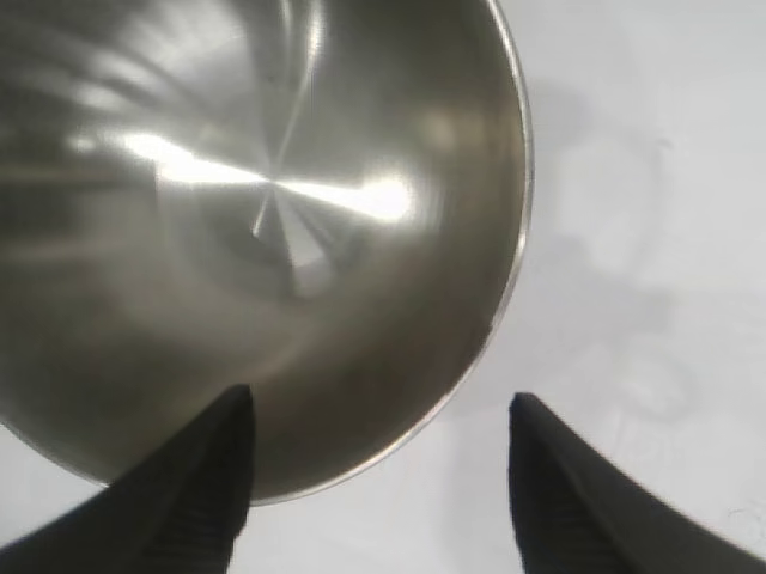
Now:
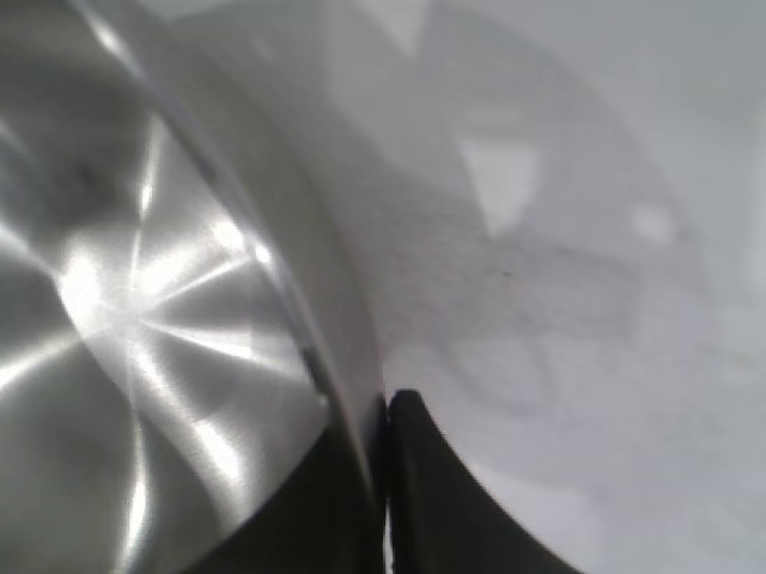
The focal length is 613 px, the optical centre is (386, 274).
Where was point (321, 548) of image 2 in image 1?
on the gripper
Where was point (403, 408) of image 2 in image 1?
on the gripper
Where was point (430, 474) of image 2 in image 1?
on the gripper
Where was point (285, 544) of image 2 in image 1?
on the gripper
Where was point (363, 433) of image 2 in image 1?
on the gripper
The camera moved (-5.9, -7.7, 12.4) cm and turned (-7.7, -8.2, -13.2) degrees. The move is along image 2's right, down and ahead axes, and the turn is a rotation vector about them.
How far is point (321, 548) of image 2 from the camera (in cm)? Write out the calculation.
In image 1: it moves with the camera, so can't triangulate
Estimated depth: about 6.9 cm
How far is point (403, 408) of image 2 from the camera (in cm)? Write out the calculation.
In image 1: it moves with the camera, so can't triangulate
Estimated depth: about 11.0 cm
